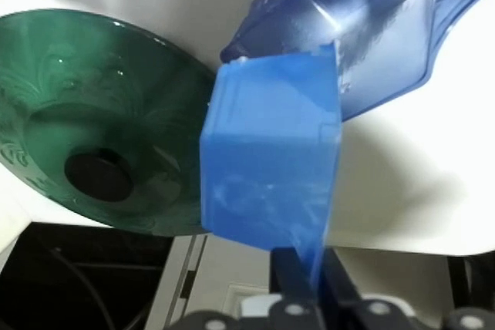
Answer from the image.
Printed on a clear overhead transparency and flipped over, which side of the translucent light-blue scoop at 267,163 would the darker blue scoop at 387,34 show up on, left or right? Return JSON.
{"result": "left"}
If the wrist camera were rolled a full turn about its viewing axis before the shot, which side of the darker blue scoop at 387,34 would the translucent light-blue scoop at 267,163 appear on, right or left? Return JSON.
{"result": "left"}
